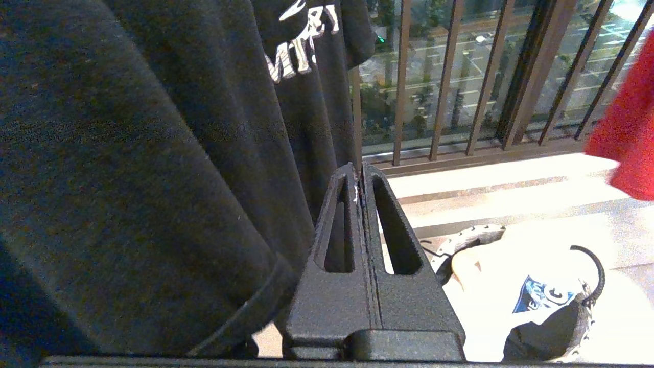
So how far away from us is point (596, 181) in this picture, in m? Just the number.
1.148
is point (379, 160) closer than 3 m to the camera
yep
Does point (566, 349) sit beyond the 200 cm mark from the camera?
nope
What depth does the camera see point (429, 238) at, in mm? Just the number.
1258
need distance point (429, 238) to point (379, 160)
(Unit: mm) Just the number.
359
